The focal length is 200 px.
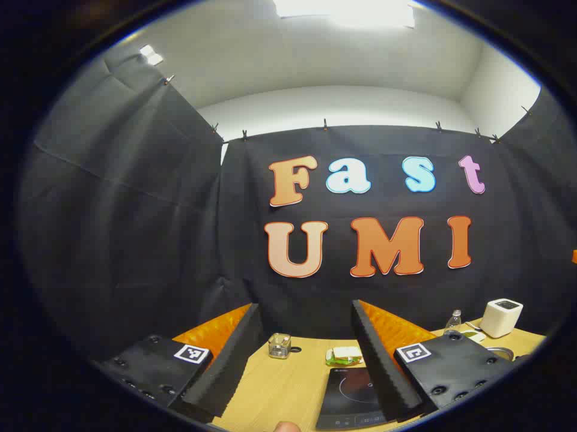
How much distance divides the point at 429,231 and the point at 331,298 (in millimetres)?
617

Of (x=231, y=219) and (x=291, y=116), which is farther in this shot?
(x=291, y=116)

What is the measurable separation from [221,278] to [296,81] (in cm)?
277.1

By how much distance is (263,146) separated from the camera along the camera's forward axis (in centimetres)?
123.4

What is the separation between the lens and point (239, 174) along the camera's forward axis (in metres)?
1.169

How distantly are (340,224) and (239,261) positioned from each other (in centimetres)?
58.4

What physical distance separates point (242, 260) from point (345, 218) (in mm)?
603

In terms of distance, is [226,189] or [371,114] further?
[371,114]

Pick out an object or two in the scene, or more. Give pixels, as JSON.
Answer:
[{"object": "small glass jar", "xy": [279, 346]}, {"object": "black induction cooktop", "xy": [353, 396]}, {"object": "clear bottle", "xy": [453, 321]}, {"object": "wooden table", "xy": [277, 390]}, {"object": "white boxy appliance", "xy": [500, 318]}]

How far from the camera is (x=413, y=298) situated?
704 millimetres

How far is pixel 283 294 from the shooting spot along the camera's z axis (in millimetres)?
906

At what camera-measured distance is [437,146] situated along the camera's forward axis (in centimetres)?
85.6

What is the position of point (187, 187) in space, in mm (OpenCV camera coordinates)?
(-485, -155, 819)

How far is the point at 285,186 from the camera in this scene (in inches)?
42.48

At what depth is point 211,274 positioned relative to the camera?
90.9 cm

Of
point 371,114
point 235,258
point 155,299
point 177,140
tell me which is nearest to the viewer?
point 155,299

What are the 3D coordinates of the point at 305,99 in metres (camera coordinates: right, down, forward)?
(0.197, -1.756, 2.096)

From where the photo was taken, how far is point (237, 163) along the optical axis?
1.196 metres
